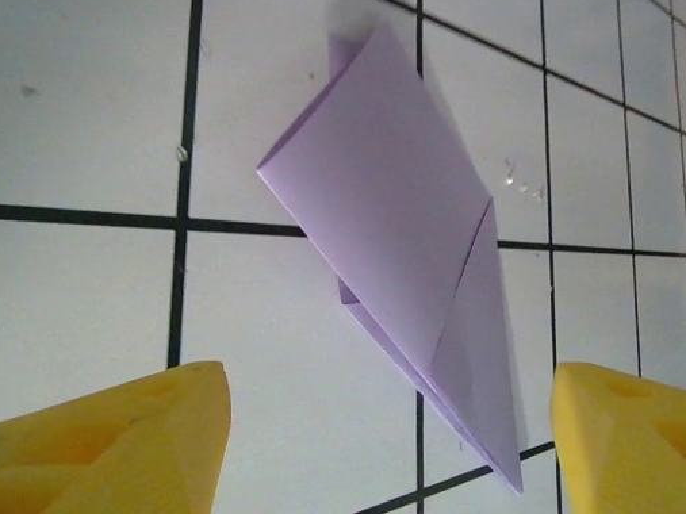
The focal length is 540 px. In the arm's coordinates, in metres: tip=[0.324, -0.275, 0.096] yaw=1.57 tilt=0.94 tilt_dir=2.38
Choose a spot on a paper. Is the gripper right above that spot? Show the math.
Paper: pixel (403, 272)
Where the gripper would land: (186, 345)
Offset right in the picture ≈ 0.086 m
Offset up in the picture ≈ 0.022 m
Picture right, in the arm's axes = (cos(yaw), sin(yaw)) = (cos(1.57), sin(1.57)) = (0.001, 1.000)
Picture up, in the arm's axes = (-sin(yaw), cos(yaw)) = (-1.000, 0.001)
Move = offset right × picture right + offset up × picture up = 0.086 × (0.001, 1.000) + 0.022 × (-1.000, 0.001) = (-0.022, 0.086) m
Goal = tip + move = (0.324, -0.275) + (-0.022, 0.086) = (0.302, -0.189) m
Distance to move = √((-0.022)² + 0.086²) = 0.089 m
Lined up (within 0.02 m)? 0.089 ≥ 0.02, so no
